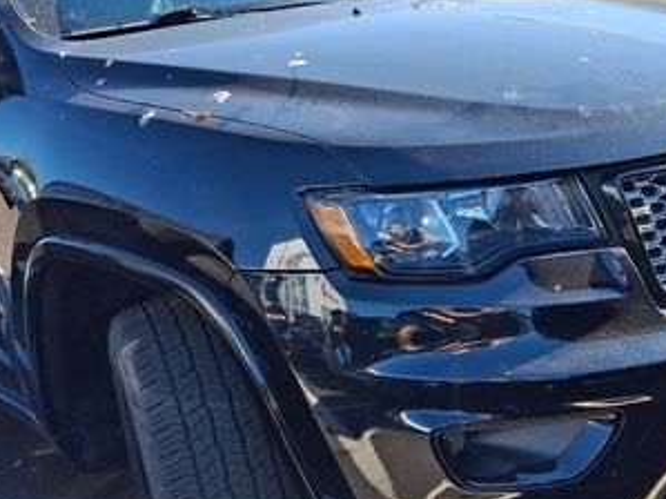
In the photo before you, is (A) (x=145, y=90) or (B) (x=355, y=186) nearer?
(B) (x=355, y=186)

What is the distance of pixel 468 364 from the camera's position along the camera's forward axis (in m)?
1.64

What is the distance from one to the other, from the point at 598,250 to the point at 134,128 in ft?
3.01

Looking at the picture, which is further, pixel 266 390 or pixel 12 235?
pixel 12 235

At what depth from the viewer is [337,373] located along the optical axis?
5.63 feet

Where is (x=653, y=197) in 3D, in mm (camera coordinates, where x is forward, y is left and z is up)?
(1754, -529, 86)

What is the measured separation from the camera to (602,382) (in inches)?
64.4

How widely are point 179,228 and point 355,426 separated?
50 centimetres

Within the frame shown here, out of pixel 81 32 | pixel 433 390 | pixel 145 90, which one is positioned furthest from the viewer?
pixel 81 32

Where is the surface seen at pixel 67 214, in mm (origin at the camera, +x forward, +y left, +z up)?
(2241, 546, 71)

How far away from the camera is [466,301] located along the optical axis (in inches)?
65.5

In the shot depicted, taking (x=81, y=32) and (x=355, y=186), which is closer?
(x=355, y=186)

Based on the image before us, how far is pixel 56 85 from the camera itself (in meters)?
2.34

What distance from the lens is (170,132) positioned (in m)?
2.01

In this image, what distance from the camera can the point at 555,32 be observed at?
88.4 inches

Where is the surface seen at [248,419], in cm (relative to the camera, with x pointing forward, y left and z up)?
(201, 16, -32)

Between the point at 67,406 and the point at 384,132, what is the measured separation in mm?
1228

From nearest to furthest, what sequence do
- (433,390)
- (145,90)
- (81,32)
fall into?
(433,390) < (145,90) < (81,32)

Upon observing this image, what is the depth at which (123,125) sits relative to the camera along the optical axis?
2.11m

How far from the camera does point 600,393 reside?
1637 millimetres

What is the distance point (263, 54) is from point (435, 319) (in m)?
0.80

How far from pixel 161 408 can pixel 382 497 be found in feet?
1.73

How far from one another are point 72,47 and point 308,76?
0.68m
